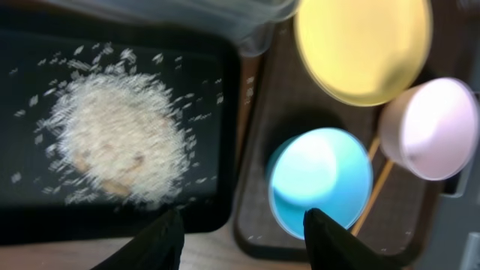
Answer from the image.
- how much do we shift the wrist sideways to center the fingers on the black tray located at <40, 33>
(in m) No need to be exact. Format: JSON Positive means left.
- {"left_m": 0.18}
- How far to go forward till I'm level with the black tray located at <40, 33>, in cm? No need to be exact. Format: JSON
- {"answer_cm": 16}
